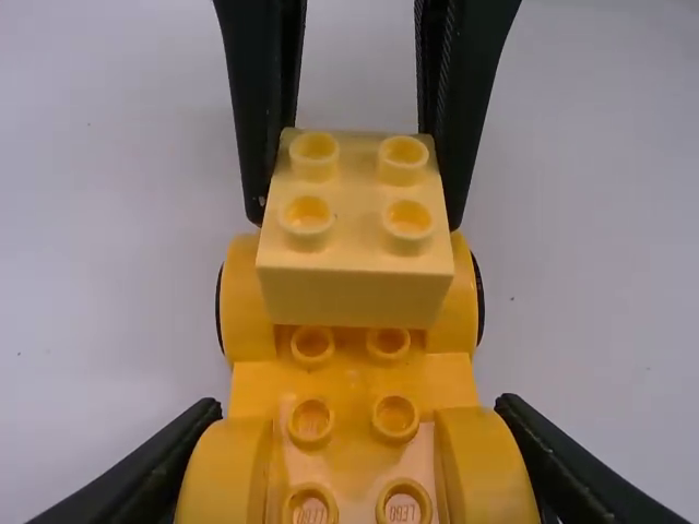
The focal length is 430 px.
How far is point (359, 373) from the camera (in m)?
0.090
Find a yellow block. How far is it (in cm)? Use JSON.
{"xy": [355, 250], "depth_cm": 7.1}
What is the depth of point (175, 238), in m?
0.140
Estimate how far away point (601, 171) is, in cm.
16.0
